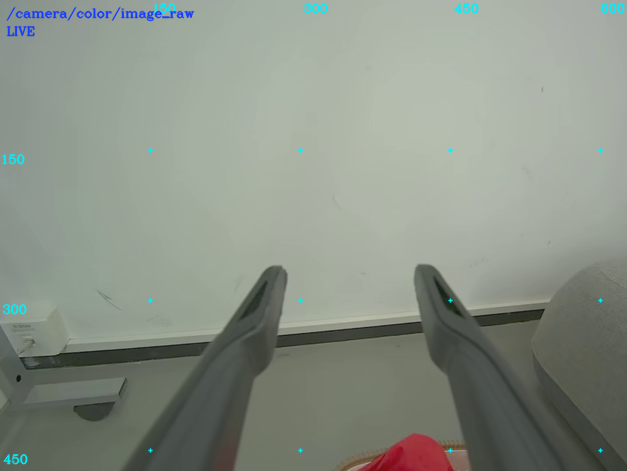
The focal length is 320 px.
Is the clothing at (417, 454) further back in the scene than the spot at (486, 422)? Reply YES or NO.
YES
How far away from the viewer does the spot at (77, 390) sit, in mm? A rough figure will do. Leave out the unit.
599
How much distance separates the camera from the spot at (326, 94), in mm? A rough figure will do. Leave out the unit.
567
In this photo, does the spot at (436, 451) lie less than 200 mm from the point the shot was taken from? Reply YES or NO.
NO
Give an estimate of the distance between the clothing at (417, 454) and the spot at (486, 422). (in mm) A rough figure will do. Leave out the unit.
423
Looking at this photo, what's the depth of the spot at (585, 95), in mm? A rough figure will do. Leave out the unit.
603
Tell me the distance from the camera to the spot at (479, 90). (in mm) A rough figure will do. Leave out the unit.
585
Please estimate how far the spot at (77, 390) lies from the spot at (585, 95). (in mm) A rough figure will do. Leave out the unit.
1154
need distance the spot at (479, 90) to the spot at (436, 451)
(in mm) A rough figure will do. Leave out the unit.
615
